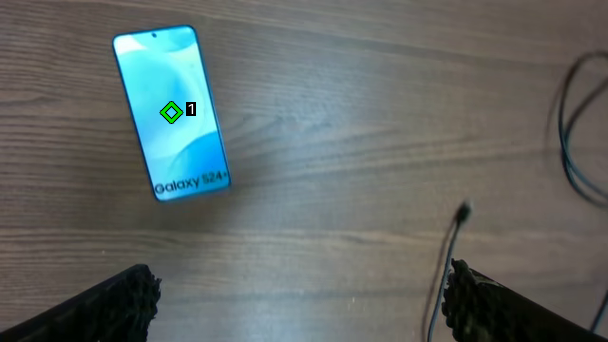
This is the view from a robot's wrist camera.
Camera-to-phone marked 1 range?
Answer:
11.4 inches
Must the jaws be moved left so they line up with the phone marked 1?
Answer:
Yes
